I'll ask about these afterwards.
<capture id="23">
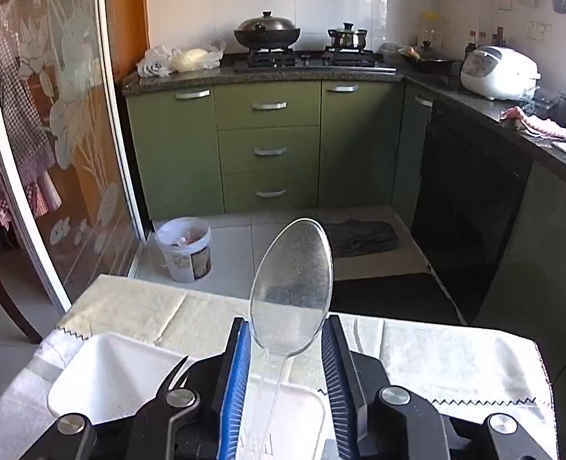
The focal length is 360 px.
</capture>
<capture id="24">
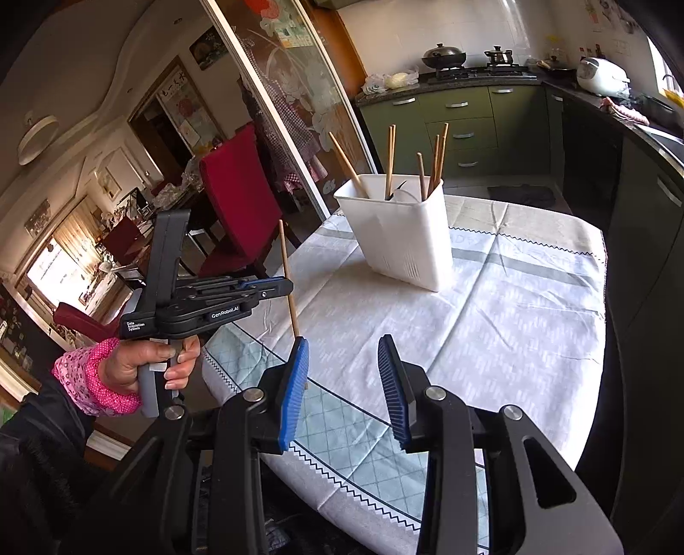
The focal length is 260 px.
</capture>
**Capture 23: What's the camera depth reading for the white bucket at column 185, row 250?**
1.43 meters.

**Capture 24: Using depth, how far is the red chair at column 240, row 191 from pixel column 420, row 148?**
1.23 meters.

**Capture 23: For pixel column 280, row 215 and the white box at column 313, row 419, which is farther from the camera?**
Pixel column 280, row 215.

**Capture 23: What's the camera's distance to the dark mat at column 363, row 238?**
1.73 meters.

